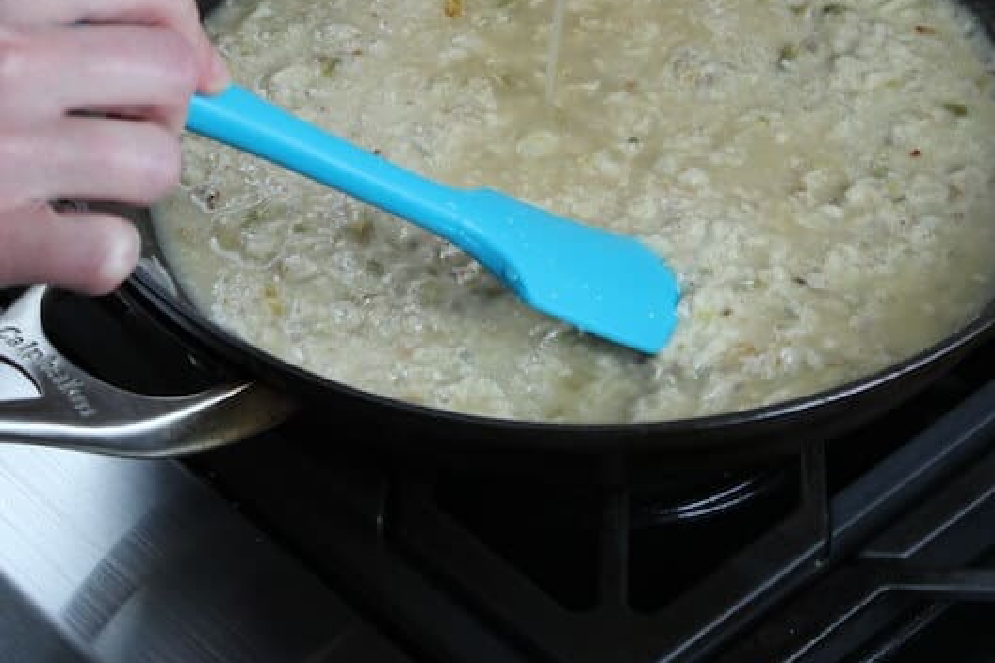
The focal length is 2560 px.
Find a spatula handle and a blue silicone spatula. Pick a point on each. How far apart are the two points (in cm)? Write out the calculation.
Spatula handle: at (325, 159), depth ≈ 66.6 cm
Blue silicone spatula: at (470, 223), depth ≈ 69.6 cm
Offset in the image plane ≈ 4.0 cm
Depth offset = 69.6 − 66.6 = 3.0 cm
Straight-line distance = √(offset in the image plane² + depth offset²) = √(4.0² + 3.0²) = 5.0 cm
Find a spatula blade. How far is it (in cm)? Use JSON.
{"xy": [575, 270], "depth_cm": 70.5}
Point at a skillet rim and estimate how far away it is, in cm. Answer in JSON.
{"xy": [673, 426], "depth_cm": 61.9}
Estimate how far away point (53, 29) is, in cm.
56.4
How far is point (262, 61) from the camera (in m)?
0.82
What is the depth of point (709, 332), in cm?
72.5
